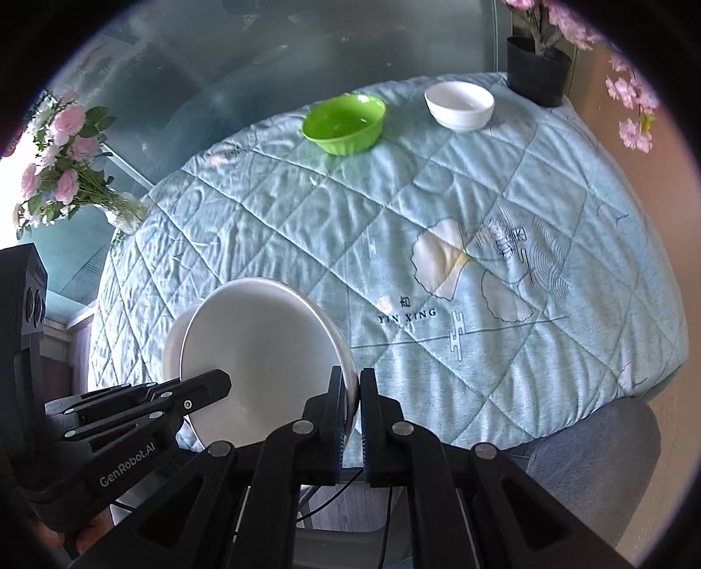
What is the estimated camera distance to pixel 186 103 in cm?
45.0

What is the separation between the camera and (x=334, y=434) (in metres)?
0.077

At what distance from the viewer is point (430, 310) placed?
255 mm

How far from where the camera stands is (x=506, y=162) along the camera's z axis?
27.8 cm

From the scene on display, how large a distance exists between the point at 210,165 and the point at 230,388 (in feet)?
1.698

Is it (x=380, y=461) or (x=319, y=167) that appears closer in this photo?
(x=380, y=461)

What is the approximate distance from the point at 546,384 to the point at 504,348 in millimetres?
59

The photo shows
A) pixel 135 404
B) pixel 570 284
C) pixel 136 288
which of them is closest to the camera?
pixel 135 404

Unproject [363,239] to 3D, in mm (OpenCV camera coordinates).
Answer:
(12, -72, 300)

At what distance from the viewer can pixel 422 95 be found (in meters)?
0.349

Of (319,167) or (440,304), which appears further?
(319,167)

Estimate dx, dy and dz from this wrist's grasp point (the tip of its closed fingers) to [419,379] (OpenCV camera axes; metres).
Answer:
(0.061, 0.035, 0.109)

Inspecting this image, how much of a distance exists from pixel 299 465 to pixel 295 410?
84mm

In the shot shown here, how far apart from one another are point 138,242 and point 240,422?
588 mm

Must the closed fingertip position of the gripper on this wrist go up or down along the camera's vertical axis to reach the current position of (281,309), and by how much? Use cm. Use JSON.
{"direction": "up", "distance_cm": 3.3}

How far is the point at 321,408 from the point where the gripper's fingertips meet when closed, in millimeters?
41

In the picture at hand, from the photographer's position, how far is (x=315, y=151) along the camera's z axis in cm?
37.5

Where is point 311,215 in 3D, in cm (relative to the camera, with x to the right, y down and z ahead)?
(-5.3, -11.3, 33.3)

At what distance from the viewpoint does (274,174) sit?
0.387m

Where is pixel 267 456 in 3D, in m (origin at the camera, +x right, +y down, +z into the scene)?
(-0.023, 0.041, 0.060)

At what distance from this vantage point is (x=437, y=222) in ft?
0.919

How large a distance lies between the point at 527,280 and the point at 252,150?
0.507 metres

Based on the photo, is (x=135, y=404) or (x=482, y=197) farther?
(x=482, y=197)

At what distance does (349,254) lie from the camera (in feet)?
0.982

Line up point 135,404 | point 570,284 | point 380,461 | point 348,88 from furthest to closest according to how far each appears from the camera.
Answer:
point 348,88, point 570,284, point 135,404, point 380,461

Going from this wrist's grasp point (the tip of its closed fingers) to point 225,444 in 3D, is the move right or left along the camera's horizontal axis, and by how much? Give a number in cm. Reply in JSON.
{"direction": "left", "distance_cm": 3.8}

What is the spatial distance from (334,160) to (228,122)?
458 millimetres
